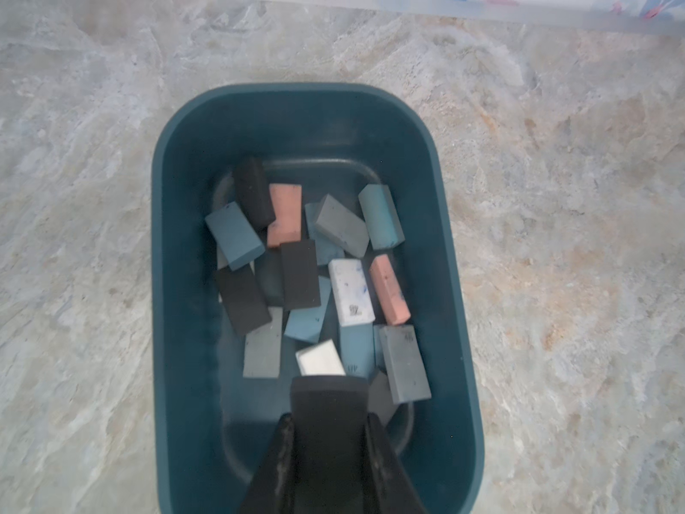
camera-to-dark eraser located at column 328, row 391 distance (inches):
3
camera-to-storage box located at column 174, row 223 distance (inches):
6
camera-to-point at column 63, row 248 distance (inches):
8
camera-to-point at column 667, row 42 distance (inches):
13
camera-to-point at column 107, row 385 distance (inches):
7
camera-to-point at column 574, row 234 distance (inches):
10
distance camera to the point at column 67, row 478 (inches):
7
